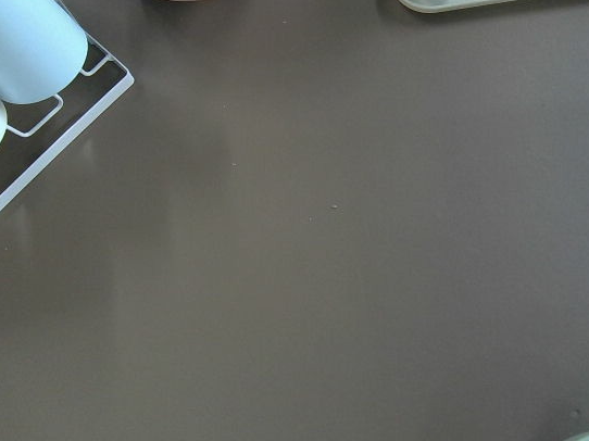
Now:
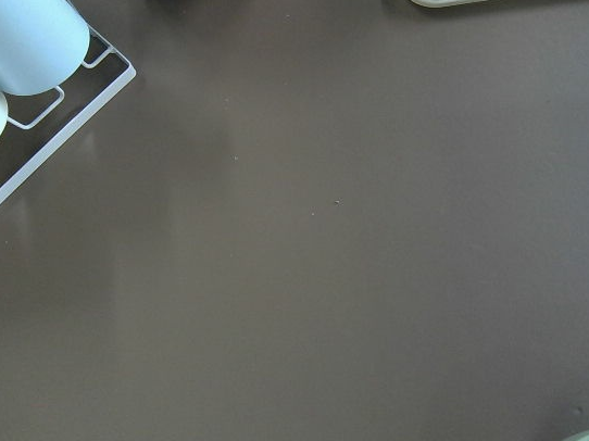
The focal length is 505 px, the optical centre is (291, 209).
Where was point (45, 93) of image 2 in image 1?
[43, 102]
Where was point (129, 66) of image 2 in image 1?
[127, 74]
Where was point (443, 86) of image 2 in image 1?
[439, 90]
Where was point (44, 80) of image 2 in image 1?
[42, 89]
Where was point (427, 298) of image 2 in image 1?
[425, 301]
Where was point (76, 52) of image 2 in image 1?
[75, 60]
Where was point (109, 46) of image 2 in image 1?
[107, 54]
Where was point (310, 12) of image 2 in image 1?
[306, 18]
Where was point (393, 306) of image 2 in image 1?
[392, 310]
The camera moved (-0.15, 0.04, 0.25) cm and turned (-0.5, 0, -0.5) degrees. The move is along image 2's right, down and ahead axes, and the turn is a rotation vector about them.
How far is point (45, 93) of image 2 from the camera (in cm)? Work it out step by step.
Same point in image 1: (43, 102)
Lens distortion: small
With the camera's turn undone = (43, 102) rotated by (0.5, 0, 0.5) degrees = (43, 95)
Parallax in x = 43 - 45 = -2 px, too small to triangulate
Depth by eye ≈ 42.1 cm
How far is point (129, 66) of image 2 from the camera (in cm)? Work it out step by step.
Same point in image 1: (127, 74)
Lens distortion: small
With the camera's turn undone = (127, 74) rotated by (0.5, 0, 0.5) degrees = (128, 68)
Parallax in y = 68 - 66 = 2 px, too small to triangulate
Depth by eye ≈ 42.5 cm
